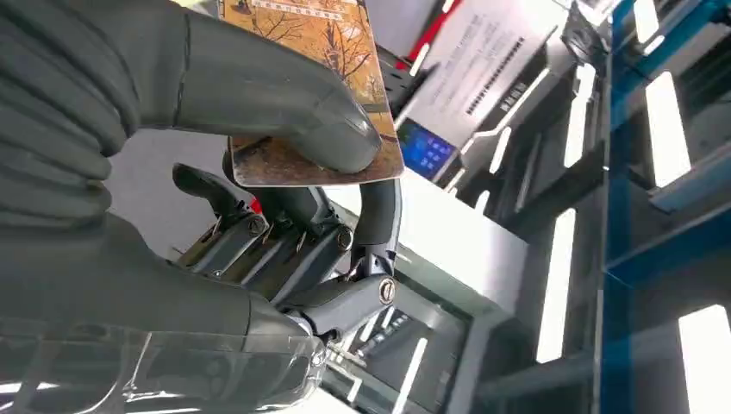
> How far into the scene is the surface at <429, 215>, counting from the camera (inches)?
The surface at <429, 215> sits about 139.2 in away.
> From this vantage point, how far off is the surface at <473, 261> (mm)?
Around 3289 mm.
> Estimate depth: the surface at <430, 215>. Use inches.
It's about 139.2 in away.
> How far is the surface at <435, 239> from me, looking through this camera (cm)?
Roughly 340.5 cm.
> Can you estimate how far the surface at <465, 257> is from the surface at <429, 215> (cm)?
The distance is about 52.0 cm.
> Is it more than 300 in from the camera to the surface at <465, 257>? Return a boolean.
false
